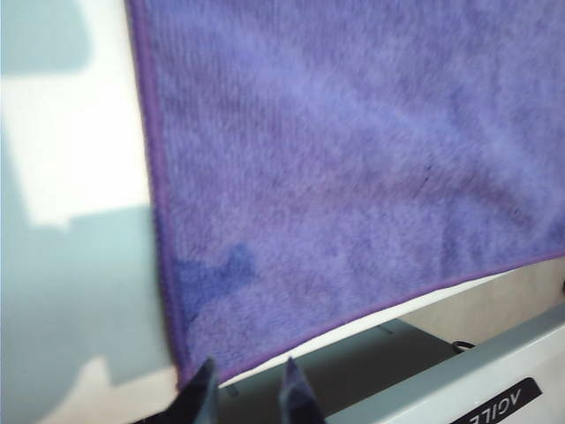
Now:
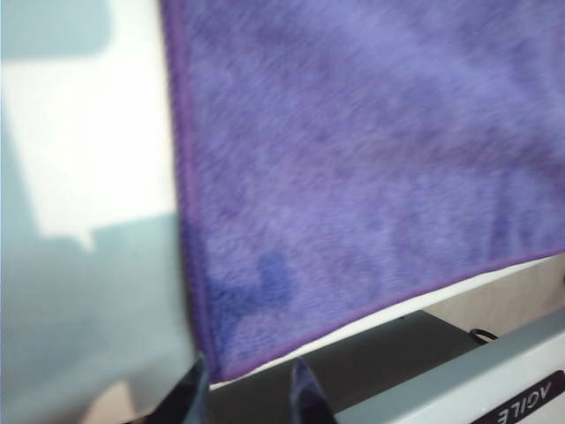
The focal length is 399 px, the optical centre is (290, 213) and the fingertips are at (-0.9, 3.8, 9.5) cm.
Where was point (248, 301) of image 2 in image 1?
[218, 322]
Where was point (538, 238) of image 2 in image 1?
[489, 257]
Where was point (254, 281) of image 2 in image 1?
[223, 304]
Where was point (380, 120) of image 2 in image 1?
[327, 166]
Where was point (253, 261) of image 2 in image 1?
[222, 288]
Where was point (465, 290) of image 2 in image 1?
[423, 305]
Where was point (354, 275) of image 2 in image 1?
[314, 295]
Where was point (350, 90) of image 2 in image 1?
[299, 143]
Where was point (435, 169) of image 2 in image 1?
[383, 201]
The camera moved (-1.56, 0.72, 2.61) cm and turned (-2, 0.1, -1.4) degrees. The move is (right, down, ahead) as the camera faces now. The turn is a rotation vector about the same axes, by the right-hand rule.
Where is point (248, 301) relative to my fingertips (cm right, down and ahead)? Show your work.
Match in image 1: (218, 322)
Lens distortion: small
With the camera's turn undone = (218, 322) rotated by (2, -0.1, 1.4) degrees = (215, 305)
Shift in x = 215 − 248 = -33 px
Pixels from centre = 215 − 290 = -75 px
Depth = (focal length × move right − pixels from centre × move ahead) / shift = (399 × (-1.56) − (-75) × 2.61) / (-33) = (-622.44 − (-195.75)) / (-33) = -426.69 / (-33) = 12.9 cm
Right of the camera = (x − centre x) × depth / focal length = (248 − 290) × 12.9 / 399 = -1.4 cm
Down from the camera = (y − centre y) × depth / focal length = (301 − 213) × 12.9 / 399 = 2.8 cm
From the fingertips = (right, down, depth) − fingertips = (-1.4, 2.8, 12.9) − (-0.9, 3.8, 9.5) = (-0.5, -1.0, 3.4) cm
Between the fingers? no
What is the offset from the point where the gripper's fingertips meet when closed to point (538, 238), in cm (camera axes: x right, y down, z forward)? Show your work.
Match in image 1: (489, 257)
Lens distortion: small
With the camera's turn undone = (489, 257) rotated by (2, -0.1, 1.4) degrees = (486, 248)
Shift in x = 486 − 538 = -52 px
Pixels from centre = 486 − 290 = 196 px
Depth = (focal length × move right − pixels from centre × move ahead) / shift = (399 × (-1.56) − 196 × 2.61) / (-52) = (-622.44 − 511.56) / (-52) = -1134 / (-52) = 21.8 cm
Right of the camera = (x − centre x) × depth / focal length = (538 − 290) × 21.8 / 399 = 13.5 cm
Down from the camera = (y − centre y) × depth / focal length = (238 − 213) × 21.8 / 399 = 1.4 cm
From the fingertips = (right, down, depth) − fingertips = (13.5, 1.4, 21.8) − (-0.9, 3.8, 9.5) = (14.4, -2.4, 12.3) cm
Between the fingers? no
